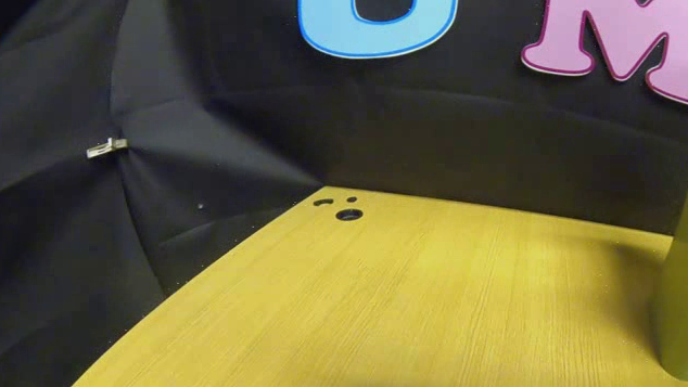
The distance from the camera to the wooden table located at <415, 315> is 38.7 centimeters.
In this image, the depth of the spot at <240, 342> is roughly 37.8 centimeters.
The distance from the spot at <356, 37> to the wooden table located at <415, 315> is 52.2 centimeters.
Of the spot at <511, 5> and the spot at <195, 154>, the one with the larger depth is the spot at <195, 154>.
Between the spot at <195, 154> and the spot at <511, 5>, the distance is 72.0 centimeters.
